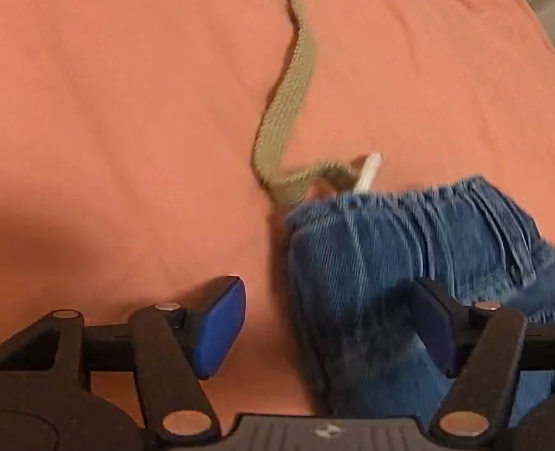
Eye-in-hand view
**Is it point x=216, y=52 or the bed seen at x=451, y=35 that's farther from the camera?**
bed seen at x=451, y=35

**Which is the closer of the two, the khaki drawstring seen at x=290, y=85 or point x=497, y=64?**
khaki drawstring seen at x=290, y=85

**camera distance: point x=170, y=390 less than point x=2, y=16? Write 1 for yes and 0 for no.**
1

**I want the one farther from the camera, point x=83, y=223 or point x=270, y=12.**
point x=270, y=12

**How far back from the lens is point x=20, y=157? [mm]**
115

